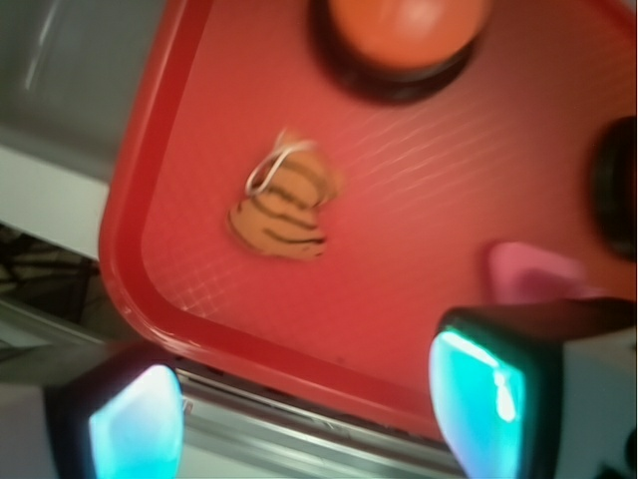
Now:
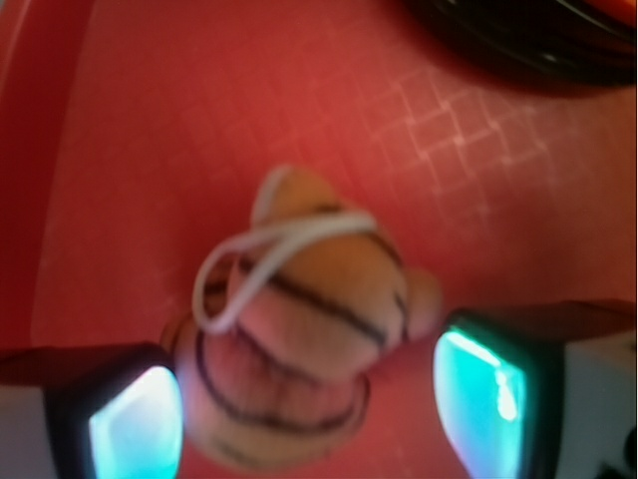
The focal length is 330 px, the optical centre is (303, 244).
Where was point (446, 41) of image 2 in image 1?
[349, 81]
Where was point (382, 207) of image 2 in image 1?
[326, 152]
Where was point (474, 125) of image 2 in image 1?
[362, 115]
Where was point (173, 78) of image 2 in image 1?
[230, 98]
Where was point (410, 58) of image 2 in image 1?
[334, 88]
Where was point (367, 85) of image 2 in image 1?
[317, 100]
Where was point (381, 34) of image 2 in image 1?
[322, 79]
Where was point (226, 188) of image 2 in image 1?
[256, 147]
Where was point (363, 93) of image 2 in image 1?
[315, 103]
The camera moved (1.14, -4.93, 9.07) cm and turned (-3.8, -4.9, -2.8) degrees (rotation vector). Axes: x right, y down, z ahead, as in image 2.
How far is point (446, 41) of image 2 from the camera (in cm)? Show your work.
Same point in image 1: (349, 81)
Lens distortion: too large to triangulate
Depth by eye ≈ 6.7 cm
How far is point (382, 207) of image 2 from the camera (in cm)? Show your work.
Same point in image 1: (326, 152)
Lens distortion: small
Without the rotation = (326, 152) rotated by (3.8, 4.9, 2.8) degrees = (361, 129)
Disparity in y = 129 − 207 = -78 px
Pixels from centre = 129 − 244 = -115 px
Depth = (focal length × move down − pixels from centre × move ahead) ÷ disparity = (330 × (-4.93) − (-115) × 9.07) ÷ (-78) = (-1626.9 − (-1043.05)) ÷ (-78) = -583.85 ÷ (-78) = 7.5 cm
